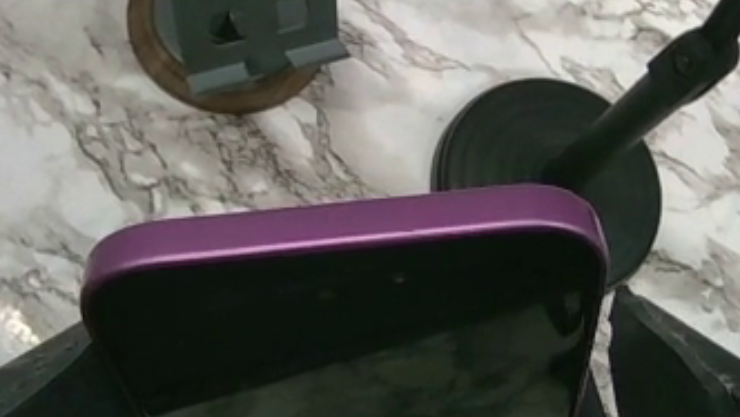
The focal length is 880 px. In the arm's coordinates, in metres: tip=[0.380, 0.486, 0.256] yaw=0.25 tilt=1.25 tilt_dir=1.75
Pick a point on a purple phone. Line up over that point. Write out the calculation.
Purple phone: at (364, 402)
Spot straight below the gripper: (378, 319)
Offset right in the picture: about -0.004 m
Offset up in the picture: about -0.016 m
Picture right, in the arm's axes = (cos(yaw), sin(yaw)) = (cos(0.25), sin(0.25)) = (0.969, 0.247)
Picture up, in the arm's axes = (-sin(yaw), cos(yaw)) = (-0.247, 0.969)
Move = offset right * picture right + offset up * picture up = -0.004 * (0.969, 0.247) + (-0.016) * (-0.247, 0.969) = (0.000, -0.016) m
Target = tip + move = (0.380, 0.486) + (0.000, -0.016) = (0.380, 0.470) m
Distance to move = sqrt(0.000^2 + (-0.016)^2) = 0.016 m
Lined up already (within 0.02 m)? 0.016 < 0.02, so yes
